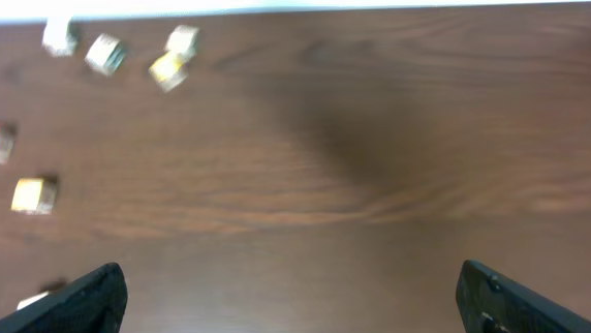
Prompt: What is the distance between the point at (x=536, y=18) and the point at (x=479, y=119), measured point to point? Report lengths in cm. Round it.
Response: 23 centimeters.

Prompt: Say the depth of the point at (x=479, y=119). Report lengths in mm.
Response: 497 millimeters.

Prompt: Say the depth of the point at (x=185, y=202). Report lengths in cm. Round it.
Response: 43 centimeters.

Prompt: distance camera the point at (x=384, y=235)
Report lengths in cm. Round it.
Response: 43 centimeters.

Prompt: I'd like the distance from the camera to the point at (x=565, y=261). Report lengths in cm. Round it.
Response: 44 centimeters.

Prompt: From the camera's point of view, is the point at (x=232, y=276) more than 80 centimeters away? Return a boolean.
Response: False

